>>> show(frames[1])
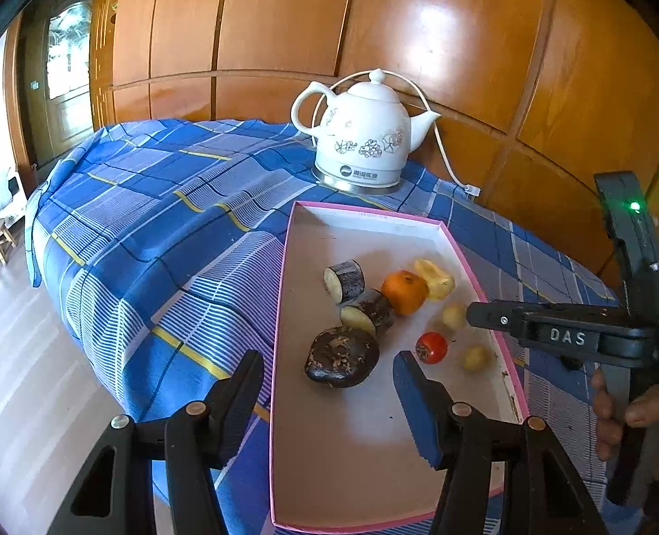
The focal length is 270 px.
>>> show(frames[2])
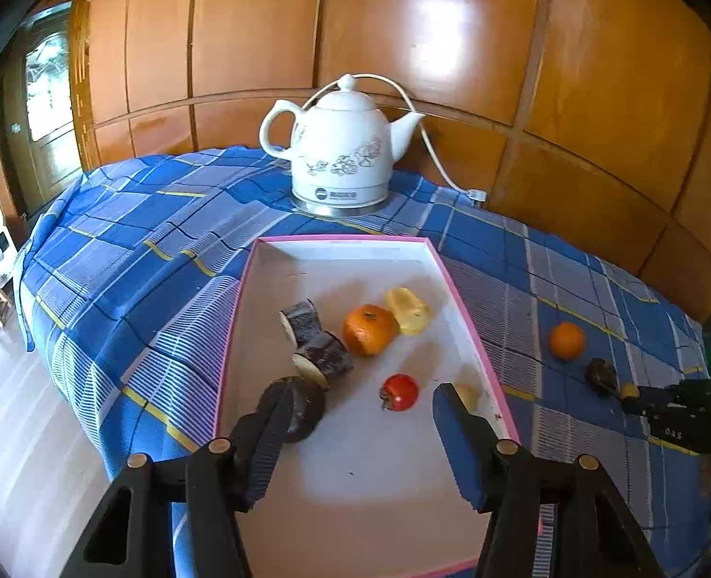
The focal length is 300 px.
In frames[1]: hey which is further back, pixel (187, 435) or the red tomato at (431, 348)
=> red tomato at (431, 348)
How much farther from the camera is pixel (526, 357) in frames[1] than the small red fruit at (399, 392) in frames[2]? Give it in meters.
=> 0.041
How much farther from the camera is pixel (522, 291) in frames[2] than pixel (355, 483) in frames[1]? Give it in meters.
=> 0.196
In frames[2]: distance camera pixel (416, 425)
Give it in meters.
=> 0.189
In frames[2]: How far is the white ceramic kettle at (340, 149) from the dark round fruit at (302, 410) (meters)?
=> 0.313
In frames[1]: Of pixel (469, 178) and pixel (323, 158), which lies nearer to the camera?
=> pixel (323, 158)
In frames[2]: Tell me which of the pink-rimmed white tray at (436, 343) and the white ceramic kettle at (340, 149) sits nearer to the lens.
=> pink-rimmed white tray
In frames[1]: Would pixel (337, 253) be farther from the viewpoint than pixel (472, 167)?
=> no
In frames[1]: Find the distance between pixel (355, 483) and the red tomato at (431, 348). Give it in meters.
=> 0.114
